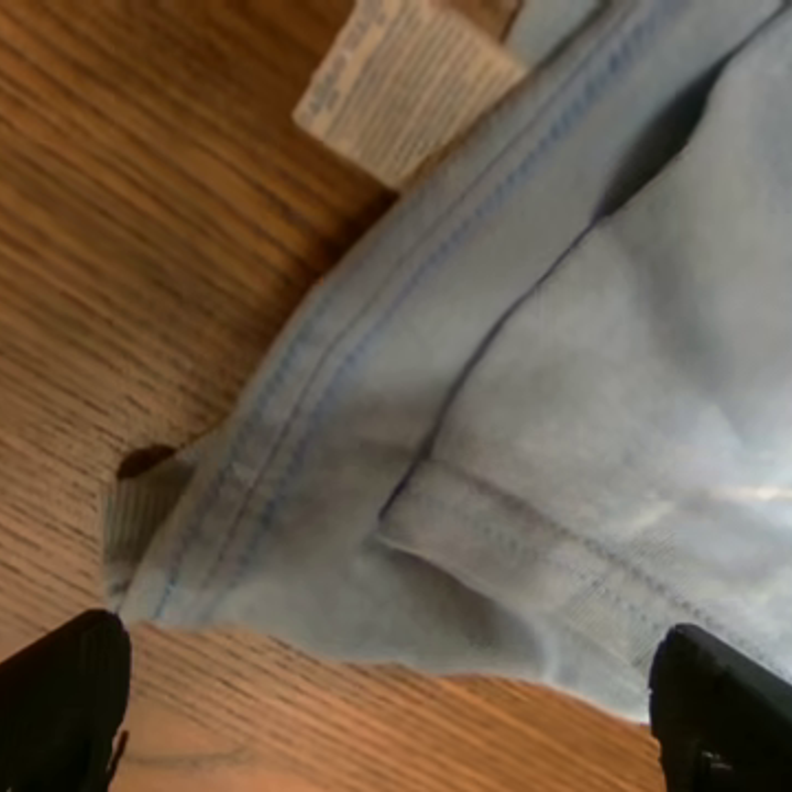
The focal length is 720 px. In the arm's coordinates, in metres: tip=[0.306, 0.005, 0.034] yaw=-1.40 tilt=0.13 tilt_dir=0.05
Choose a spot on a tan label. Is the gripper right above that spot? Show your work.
Tan label: at (416, 73)
Spot straight below the gripper: (388, 502)
Offset right in the picture ≈ 0.005 m
Offset up in the picture ≈ 0.074 m
Picture right, in the arm's axes = (cos(yaw), sin(yaw)) = (cos(-1.40), sin(-1.40)) = (0.170, -0.985)
Picture up, in the arm's axes = (-sin(yaw), cos(yaw)) = (0.985, 0.170)
Move = offset right × picture right + offset up × picture up = 0.005 × (0.170, -0.985) + 0.074 × (0.985, 0.170) = (0.074, 0.008) m
Goal = tip + move = (0.306, 0.005) + (0.074, 0.008) = (0.380, 0.013) m
Distance to move = √(0.074² + 0.008²) = 0.074 m
Lined up (within 0.02 m)? 0.074 ≥ 0.02, so no
